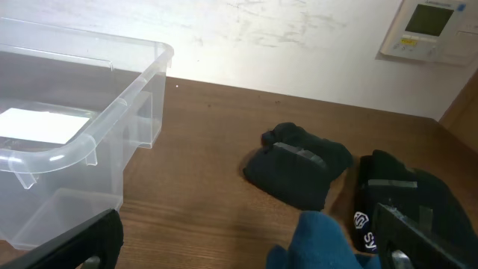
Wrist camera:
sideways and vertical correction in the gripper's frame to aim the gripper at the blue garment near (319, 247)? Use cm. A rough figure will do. In the gripper frame, pointing the fingers straight at the blue garment near (319, 247) calls for a shift of 5 centimeters to the right and 7 centimeters down.
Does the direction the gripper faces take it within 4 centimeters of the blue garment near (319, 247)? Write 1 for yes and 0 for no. 0
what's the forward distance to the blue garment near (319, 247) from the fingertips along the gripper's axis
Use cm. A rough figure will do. The fingertips would draw even with the blue garment near (319, 247) after a forward move of 4 centimeters.
